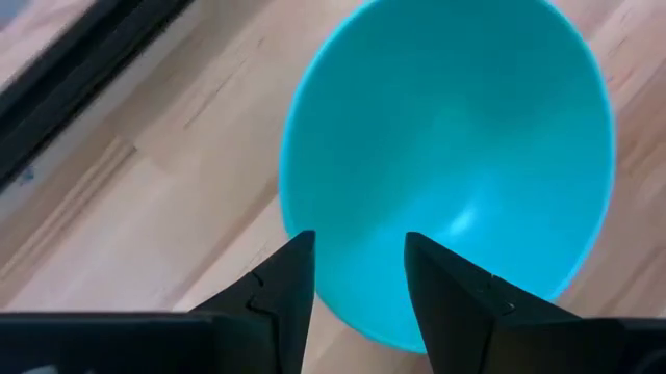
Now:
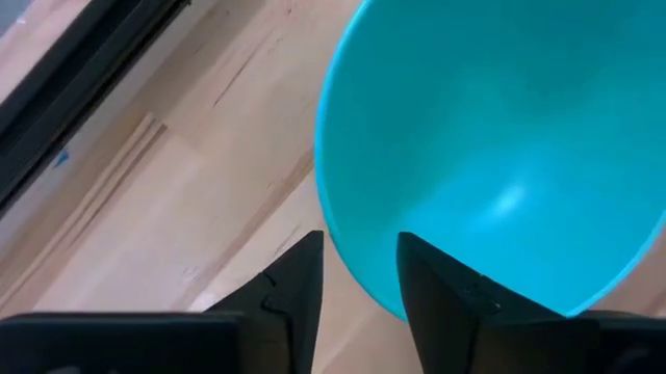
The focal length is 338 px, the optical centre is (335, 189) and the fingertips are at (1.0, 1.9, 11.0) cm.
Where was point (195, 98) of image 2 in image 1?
[165, 122]
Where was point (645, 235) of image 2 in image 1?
[583, 245]
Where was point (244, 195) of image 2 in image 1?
[211, 217]
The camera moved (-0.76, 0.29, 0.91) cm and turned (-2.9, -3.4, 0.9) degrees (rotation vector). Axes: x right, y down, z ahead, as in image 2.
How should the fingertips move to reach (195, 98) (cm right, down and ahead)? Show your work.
In image 1: (165, 122)
Lens distortion: small
Without the rotation = (165, 122) rotated by (2.9, 3.4, -0.9) degrees = (187, 109)
Disparity in y = 109 − 98 = 11 px
Pixels from centre = 109 − 189 = -80 px
Depth = (focal length × move down − pixels from centre × move ahead) ÷ disparity = (338 × 0.29 − (-80) × 0.91) ÷ 11 = (98.02 − (-72.8)) ÷ 11 = 170.82 ÷ 11 = 15.5 cm
Right of the camera = (x − centre x) × depth ÷ focal length = (195 − 335) × 15.5 ÷ 338 = -6.4 cm
Down from the camera = (y − centre y) × depth ÷ focal length = (98 − 189) × 15.5 ÷ 338 = -4.2 cm
Offset = (right, down, depth) − fingertips = (-6.4, -4.2, 15.5) − (1.0, 1.9, 11.0) = (-7.4, -6.1, 4.5) cm
Would the fingertips close on that exact spot? no
